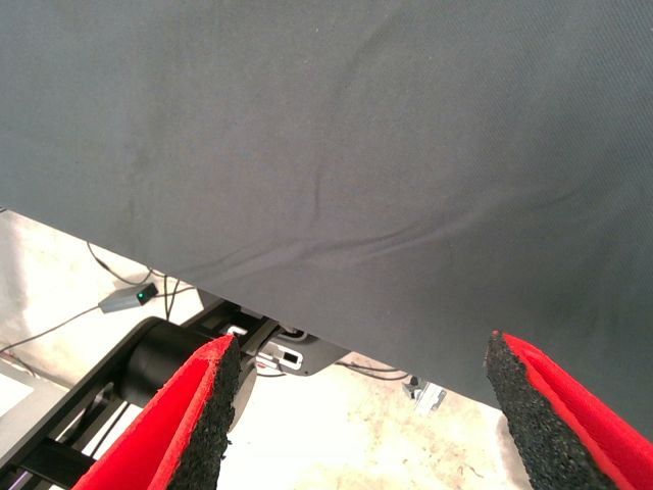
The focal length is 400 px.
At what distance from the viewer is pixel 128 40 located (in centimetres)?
20.8

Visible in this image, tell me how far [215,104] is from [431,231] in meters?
0.132

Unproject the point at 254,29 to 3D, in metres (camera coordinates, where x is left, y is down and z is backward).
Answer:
(0.036, -0.108, -0.188)

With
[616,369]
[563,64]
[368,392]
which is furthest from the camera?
[368,392]

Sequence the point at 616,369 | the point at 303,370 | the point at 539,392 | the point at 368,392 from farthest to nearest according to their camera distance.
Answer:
the point at 368,392
the point at 303,370
the point at 616,369
the point at 539,392

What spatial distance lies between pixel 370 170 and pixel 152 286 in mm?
1470

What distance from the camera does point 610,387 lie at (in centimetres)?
21.3

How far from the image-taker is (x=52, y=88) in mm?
233

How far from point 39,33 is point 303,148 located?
168mm

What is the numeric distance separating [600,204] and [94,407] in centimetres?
57.2

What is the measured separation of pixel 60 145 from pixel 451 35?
0.239m

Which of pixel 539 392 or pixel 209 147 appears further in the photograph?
pixel 209 147

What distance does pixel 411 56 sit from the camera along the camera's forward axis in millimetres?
175

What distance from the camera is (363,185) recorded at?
206 millimetres

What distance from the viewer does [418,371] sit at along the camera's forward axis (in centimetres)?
24.4

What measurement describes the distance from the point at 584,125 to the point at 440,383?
0.161 meters

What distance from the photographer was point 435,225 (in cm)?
20.5

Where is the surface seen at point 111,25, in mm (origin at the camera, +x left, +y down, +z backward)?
(116, -121, -207)

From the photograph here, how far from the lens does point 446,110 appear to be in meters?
0.181

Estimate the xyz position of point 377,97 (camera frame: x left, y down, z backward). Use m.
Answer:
(-0.023, -0.073, -0.186)

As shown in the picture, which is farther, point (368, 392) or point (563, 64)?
point (368, 392)

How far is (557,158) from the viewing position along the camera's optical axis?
17.6cm

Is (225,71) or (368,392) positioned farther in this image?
(368,392)
